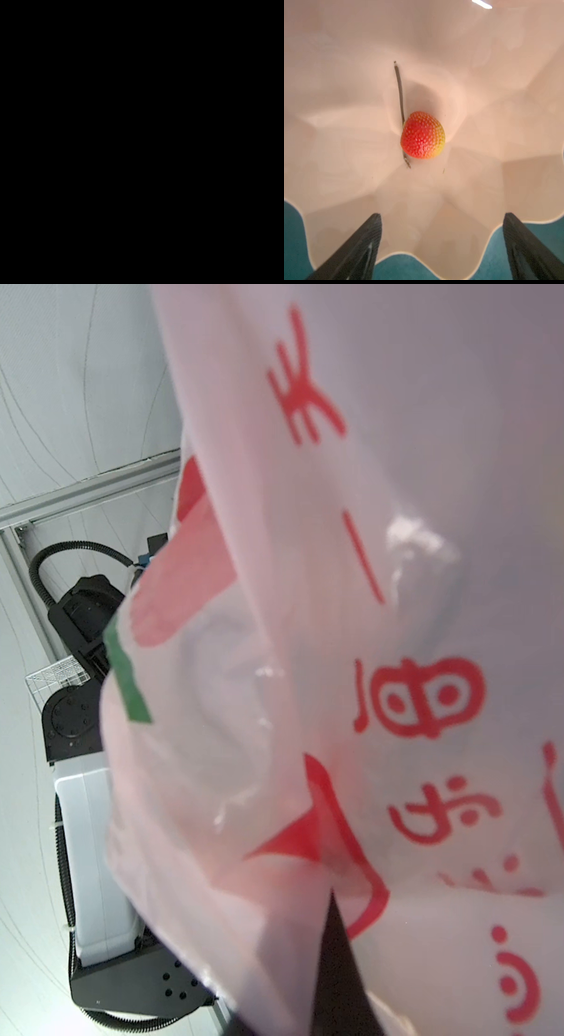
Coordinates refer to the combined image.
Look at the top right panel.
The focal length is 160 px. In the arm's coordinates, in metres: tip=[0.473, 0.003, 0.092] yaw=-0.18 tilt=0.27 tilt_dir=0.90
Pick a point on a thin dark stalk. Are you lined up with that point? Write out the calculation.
Thin dark stalk: at (400, 97)
Where the gripper would land: (432, 174)
Error right in the image ~ -0.028 m
Error up in the image ~ 0.072 m
Image right, in the arm's axes = (cos(yaw), sin(yaw)) = (cos(-0.18), sin(-0.18)) = (0.984, -0.179)
Image up, in the arm's axes = (-sin(yaw), cos(yaw)) = (0.179, 0.984)
Move = error right * image right + error up * image up = -0.028 * (0.984, -0.179) + 0.072 * (0.179, 0.984) = (-0.015, 0.076) m
Goal = tip + move = (0.473, 0.003) + (-0.015, 0.076) = (0.458, 0.079) m
Length of the move = sqrt((-0.015)**2 + 0.076**2) = 0.077 m
Lined up (within 0.02 m)? 0.077 >= 0.02, so no
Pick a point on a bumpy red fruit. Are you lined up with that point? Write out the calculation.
Bumpy red fruit: at (422, 135)
Where the gripper would land: (432, 174)
Error right in the image ~ -0.009 m
Error up in the image ~ 0.042 m
Image right, in the arm's axes = (cos(yaw), sin(yaw)) = (cos(-0.18), sin(-0.18)) = (0.984, -0.179)
Image up, in the arm's axes = (-sin(yaw), cos(yaw)) = (0.179, 0.984)
Move = error right * image right + error up * image up = -0.009 * (0.984, -0.179) + 0.042 * (0.179, 0.984) = (-0.001, 0.043) m
Goal = tip + move = (0.473, 0.003) + (-0.001, 0.043) = (0.472, 0.046) m
Length of the move = sqrt((-0.001)**2 + 0.043**2) = 0.043 m
Lined up (within 0.02 m)? 0.043 >= 0.02, so no
